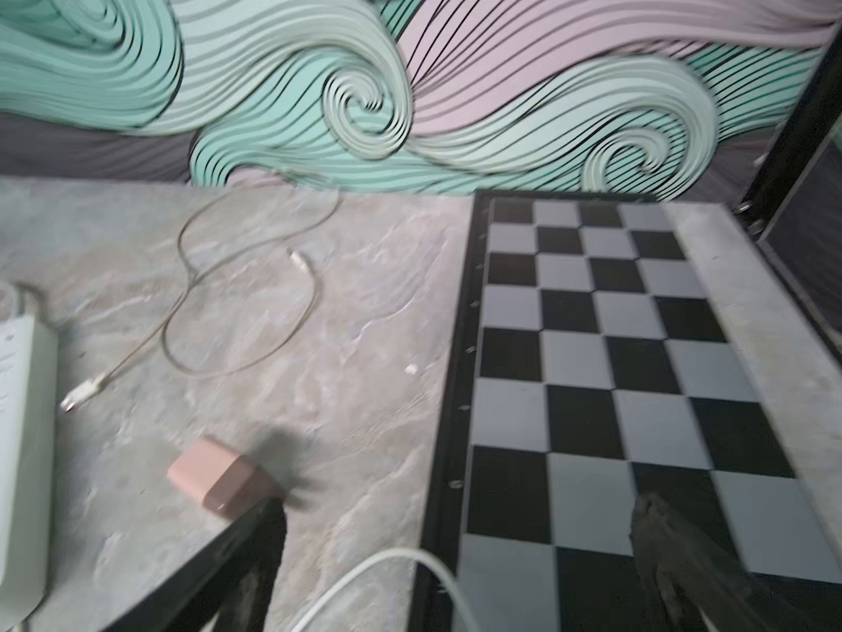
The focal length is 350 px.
fingertips → the small connector located at (88, 387): 30.7 centimeters.
